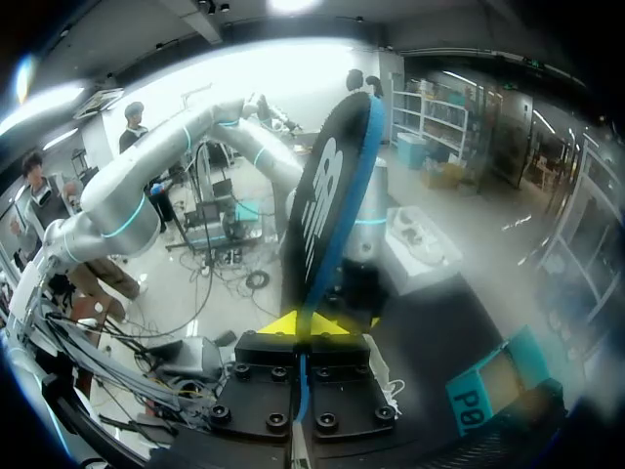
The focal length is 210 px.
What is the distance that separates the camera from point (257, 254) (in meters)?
1.934

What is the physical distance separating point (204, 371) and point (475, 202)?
3.844 metres

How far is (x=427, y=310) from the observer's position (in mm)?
572

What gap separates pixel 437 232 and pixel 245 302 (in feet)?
4.641

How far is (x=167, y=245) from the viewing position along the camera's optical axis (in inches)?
82.18

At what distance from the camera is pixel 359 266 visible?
0.385m

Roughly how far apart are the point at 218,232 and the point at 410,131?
4.235 meters

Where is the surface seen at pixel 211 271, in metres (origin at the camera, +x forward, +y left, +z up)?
(1.806, 0.903, -0.327)

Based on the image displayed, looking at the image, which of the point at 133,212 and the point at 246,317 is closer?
the point at 133,212

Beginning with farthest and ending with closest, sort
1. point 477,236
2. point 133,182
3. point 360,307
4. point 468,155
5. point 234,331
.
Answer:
point 468,155 > point 477,236 > point 234,331 > point 360,307 > point 133,182

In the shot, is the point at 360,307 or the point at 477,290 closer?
the point at 360,307

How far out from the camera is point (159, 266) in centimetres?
189.5

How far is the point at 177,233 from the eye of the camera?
2291mm

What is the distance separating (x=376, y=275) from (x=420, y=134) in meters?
4.211

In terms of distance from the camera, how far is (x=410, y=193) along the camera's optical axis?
2.703m

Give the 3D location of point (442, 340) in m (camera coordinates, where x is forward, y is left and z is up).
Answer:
(0.478, -0.427, -0.323)

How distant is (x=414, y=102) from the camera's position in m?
3.334

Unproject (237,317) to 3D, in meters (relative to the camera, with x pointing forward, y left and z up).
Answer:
(1.432, 0.521, -0.612)

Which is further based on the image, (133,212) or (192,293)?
(192,293)

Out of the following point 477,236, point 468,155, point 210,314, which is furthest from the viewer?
point 468,155

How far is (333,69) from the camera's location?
3308mm

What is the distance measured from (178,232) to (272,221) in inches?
50.29

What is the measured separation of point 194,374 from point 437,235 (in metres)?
1.387
